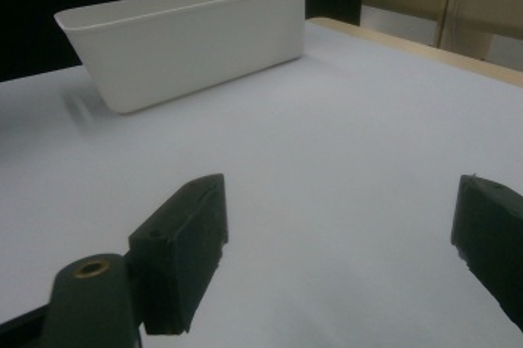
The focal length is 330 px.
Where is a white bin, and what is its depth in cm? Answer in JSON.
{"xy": [166, 44], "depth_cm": 33.9}
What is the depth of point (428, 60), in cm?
43.9
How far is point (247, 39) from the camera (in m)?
0.390
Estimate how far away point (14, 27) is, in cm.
49.2
